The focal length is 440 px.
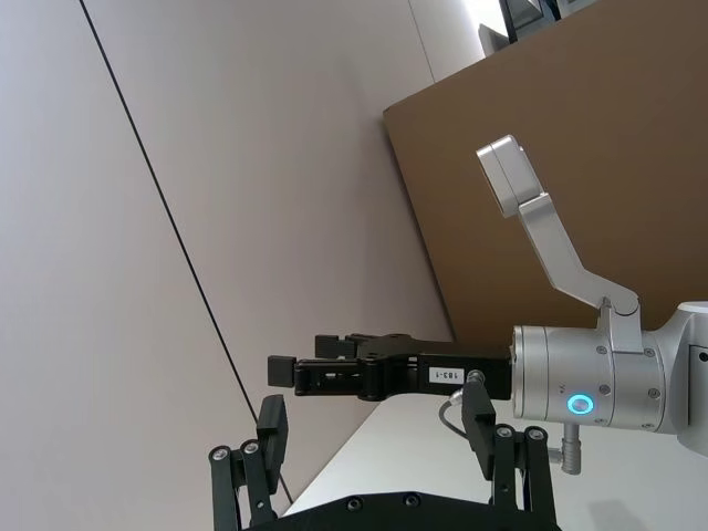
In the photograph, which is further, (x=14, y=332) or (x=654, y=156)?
(x=654, y=156)

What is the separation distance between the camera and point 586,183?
73.5 cm

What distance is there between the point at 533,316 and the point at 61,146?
31.53 inches

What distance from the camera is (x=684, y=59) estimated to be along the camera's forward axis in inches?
24.35

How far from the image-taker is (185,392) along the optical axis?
497mm

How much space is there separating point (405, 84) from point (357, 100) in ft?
0.854

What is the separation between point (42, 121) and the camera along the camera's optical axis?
436 millimetres

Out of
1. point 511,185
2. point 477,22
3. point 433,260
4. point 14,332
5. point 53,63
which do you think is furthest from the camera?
point 477,22

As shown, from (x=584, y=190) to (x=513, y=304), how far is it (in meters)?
0.254

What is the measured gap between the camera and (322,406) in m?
0.663

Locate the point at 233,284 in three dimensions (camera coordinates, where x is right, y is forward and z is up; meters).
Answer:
(-0.163, 0.582, -0.034)

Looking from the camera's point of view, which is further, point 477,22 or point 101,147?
point 477,22

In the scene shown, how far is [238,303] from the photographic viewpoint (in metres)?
0.581

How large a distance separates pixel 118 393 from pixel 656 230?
2.599 feet

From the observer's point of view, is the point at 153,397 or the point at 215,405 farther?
the point at 215,405

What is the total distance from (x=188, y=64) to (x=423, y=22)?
819 mm

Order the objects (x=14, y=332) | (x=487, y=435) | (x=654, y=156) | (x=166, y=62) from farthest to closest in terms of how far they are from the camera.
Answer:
(x=654, y=156) > (x=166, y=62) > (x=14, y=332) > (x=487, y=435)

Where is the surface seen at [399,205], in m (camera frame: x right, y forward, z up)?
(0.099, 0.977, 0.121)

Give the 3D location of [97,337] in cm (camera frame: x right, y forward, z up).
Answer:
(-26.0, 43.7, -8.0)

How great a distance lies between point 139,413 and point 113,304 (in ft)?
0.384

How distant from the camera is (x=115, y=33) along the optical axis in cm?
51.3

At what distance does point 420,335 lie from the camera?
93.3cm

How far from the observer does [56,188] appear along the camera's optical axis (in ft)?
1.425
